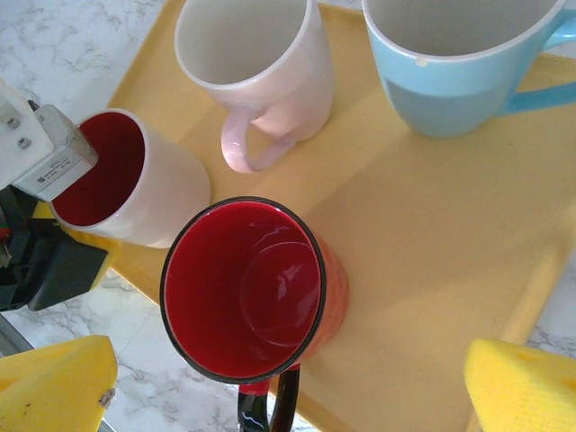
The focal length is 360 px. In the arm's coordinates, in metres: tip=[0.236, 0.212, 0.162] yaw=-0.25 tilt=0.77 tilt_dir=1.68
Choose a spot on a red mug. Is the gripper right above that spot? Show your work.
Red mug: at (244, 288)
Going straight down, the gripper lands at: (364, 335)
Error right in the picture ≈ -0.081 m
Error up in the picture ≈ 0.031 m
Picture right, in the arm's axes = (cos(yaw), sin(yaw)) = (cos(-0.25), sin(-0.25)) = (0.969, -0.247)
Picture up, in the arm's axes = (-sin(yaw), cos(yaw)) = (0.247, 0.969)
Move = error right × picture right + error up × picture up = -0.081 × (0.969, -0.247) + 0.031 × (0.247, 0.969) = (-0.071, 0.050) m
New position = tip + move = (0.236, 0.212) + (-0.071, 0.050) = (0.165, 0.262) m
Distance to move = √((-0.071)² + 0.050²) = 0.087 m
Lined up (within 0.02 m)? 0.087 ≥ 0.02, so no
